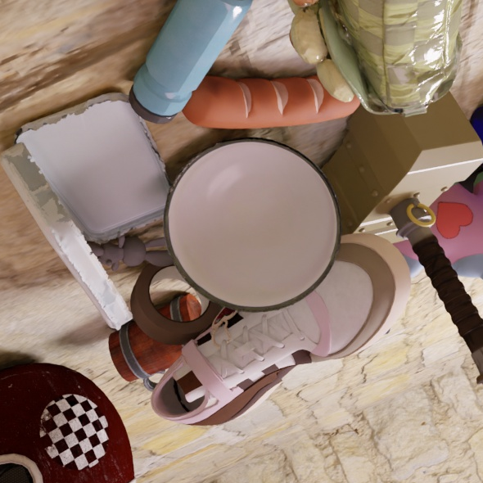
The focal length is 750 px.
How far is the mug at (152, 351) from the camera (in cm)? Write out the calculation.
Endpoints: (112, 362), (201, 310)
Actual size ≈ 13.0 cm
Size in the image = √((201 − 112)² + (362 − 310)²) = 103 px
Distance = focal length × actual size / size in the image = 750 × 13.0 / 103 = 94.7 cm
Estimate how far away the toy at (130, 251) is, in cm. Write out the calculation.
Endpoints: (94, 255), (166, 249)
Actual size ≈ 7.1 cm
Size in the image = √((166 − 94)² + (255 − 249)²) = 72 px
Distance = focal length × actual size / size in the image = 750 × 7.1 / 72 = 74.0 cm
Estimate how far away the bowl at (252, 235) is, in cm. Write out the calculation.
Endpoints: (164, 224), (340, 224)
Actual size ≈ 15.7 cm
Size in the image = 340 − 164 = 176 px
Distance = focal length × actual size / size in the image = 750 × 15.7 / 176 = 66.9 cm
